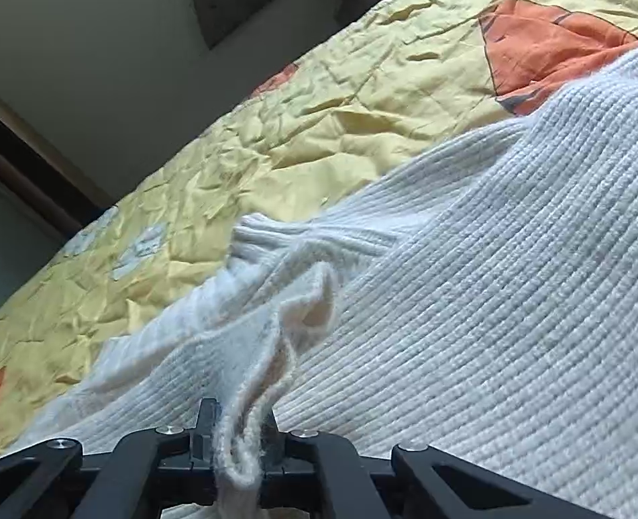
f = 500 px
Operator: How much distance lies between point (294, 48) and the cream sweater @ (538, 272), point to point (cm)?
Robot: It's about 127.4 cm.
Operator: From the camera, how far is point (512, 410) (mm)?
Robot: It's about 126 mm away.
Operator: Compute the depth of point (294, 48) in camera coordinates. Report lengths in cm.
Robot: 127.1 cm or so.
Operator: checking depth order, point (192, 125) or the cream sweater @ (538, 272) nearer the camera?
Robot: The cream sweater @ (538, 272), by the look of it.
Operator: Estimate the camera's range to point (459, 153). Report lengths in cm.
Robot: Approximately 22.0 cm.
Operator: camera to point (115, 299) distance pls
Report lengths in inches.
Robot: Its depth is about 15.1 in.
